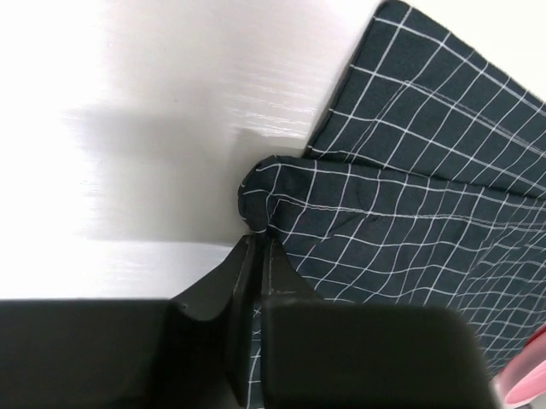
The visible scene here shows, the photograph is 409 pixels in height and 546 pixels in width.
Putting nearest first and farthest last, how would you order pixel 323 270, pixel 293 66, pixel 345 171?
pixel 293 66 < pixel 345 171 < pixel 323 270

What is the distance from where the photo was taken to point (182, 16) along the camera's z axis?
91mm

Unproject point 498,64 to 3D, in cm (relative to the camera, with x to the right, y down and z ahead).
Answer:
(9.4, -6.0, 13.8)

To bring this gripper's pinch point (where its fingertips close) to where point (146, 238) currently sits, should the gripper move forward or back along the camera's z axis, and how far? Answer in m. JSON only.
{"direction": "back", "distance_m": 0.019}

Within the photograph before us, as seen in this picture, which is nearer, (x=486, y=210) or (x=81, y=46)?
(x=81, y=46)

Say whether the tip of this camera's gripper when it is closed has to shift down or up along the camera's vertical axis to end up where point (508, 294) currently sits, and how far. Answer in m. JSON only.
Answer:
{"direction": "down", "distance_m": 0.054}

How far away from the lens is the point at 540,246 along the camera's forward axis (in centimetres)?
24.2

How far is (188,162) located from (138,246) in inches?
1.62

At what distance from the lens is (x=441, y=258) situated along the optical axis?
0.20m

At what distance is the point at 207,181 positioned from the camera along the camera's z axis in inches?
4.92

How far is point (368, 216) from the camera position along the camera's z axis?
0.15 meters

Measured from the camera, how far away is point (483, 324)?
0.28 metres

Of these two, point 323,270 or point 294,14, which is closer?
point 294,14

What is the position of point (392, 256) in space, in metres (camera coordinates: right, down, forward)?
(0.064, 0.026, 0.179)

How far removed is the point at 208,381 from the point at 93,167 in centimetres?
7.9

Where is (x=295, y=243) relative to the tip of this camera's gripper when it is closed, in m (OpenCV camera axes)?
(0.016, -0.001, 0.000)

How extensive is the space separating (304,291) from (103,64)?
83 millimetres

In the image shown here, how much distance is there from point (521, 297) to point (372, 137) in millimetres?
250

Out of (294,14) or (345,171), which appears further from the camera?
(345,171)

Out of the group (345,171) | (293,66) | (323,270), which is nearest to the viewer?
(293,66)

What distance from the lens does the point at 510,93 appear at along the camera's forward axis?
149 millimetres

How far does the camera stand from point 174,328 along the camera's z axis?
43 millimetres

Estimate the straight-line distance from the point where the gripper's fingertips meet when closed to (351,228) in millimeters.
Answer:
44

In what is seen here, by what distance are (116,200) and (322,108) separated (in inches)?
3.17

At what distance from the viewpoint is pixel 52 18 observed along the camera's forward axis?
82mm

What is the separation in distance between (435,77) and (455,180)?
0.202 feet

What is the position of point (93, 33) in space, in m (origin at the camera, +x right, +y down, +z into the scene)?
(-0.047, -0.046, 0.087)
